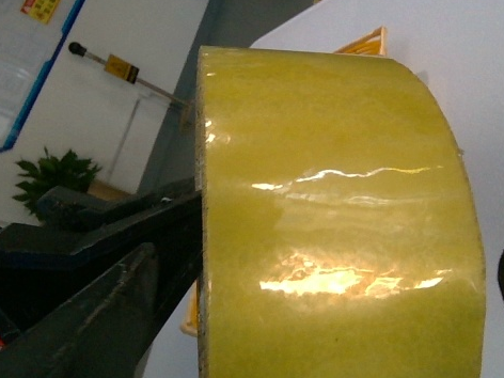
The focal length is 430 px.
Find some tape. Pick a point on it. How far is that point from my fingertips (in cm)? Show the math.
Where the fingertips would meet: at (326, 257), depth ≈ 10.0 cm
Tape: at (326, 232), depth ≈ 8.2 cm
Forward = object depth - fingertip depth = 8.2 - 10.0 = -1.8 cm
Right of the fingertips ≈ -0.2 cm
Down from the fingertips ≈ -0.9 cm
Straight-line distance = √(forward² + right² + down²) = √((-1.8)² + (-0.2)² + (-0.9)²) = 2.0 cm
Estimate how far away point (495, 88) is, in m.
0.427
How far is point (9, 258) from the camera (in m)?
0.123
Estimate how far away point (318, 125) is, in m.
0.092
